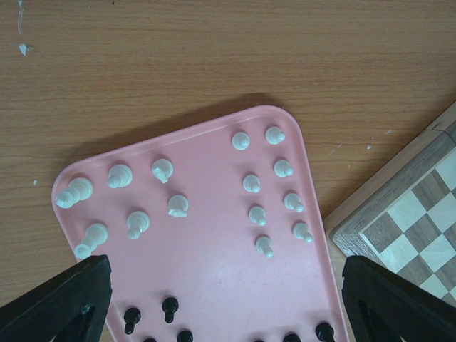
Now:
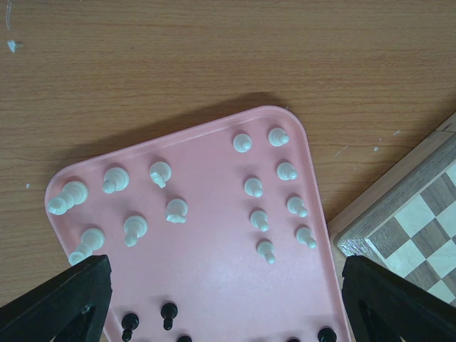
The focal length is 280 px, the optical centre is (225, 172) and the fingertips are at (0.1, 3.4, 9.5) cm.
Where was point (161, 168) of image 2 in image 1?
[163, 165]
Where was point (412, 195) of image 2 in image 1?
[404, 191]
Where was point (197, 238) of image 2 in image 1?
[197, 233]
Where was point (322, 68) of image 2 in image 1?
[316, 70]
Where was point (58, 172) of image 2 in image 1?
[65, 169]
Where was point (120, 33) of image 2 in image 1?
[125, 37]
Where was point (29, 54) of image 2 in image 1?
[39, 57]
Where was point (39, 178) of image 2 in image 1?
[46, 175]
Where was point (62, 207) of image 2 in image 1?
[69, 201]
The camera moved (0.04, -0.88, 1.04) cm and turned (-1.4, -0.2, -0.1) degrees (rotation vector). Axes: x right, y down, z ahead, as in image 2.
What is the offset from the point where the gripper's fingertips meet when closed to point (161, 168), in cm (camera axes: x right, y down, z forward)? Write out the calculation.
Same point in image 1: (163, 165)
Lens distortion: small
With the camera's turn undone = (163, 165) rotated by (1.4, 0.2, 0.1) degrees = (164, 158)
Parallax in y = 158 - 168 = -10 px
Pixels from centre = 158 - 172 = -14 px
Depth = (focal length * move down - pixels from centre * move ahead) / parallax = (280 * (-0.88) - (-14) * 1.04) / (-10) = (-246.4 - (-14.56)) / (-10) = -231.84 / (-10) = 23.2 cm
Right of the camera = (x - centre x) * depth / focal length = (161 - 225) * 23.2 / 280 = -5.3 cm
Down from the camera = (y - centre y) * depth / focal length = (168 - 172) * 23.2 / 280 = -0.3 cm
From the fingertips = (right, down, depth) - fingertips = (-5.3, -0.3, 23.2) - (0.1, 3.4, 9.5) = (-5.4, -3.7, 13.7) cm
Between the fingers? no
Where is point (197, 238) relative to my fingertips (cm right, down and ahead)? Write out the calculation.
Same point in image 1: (197, 233)
Lens distortion: small
With the camera's turn undone = (197, 233) rotated by (1.4, 0.2, 0.1) degrees = (198, 226)
Parallax in y = 226 - 238 = -12 px
Pixels from centre = 226 - 172 = 54 px
Depth = (focal length * move down - pixels from centre * move ahead) / parallax = (280 * (-0.88) - 54 * 1.04) / (-12) = (-246.4 - 56.16) / (-12) = -302.56 / (-12) = 25.2 cm
Right of the camera = (x - centre x) * depth / focal length = (197 - 225) * 25.2 / 280 = -2.5 cm
Down from the camera = (y - centre y) * depth / focal length = (238 - 172) * 25.2 / 280 = 5.9 cm
From the fingertips = (right, down, depth) - fingertips = (-2.5, 5.9, 25.2) - (0.1, 3.4, 9.5) = (-2.6, 2.5, 15.7) cm
Between the fingers? no
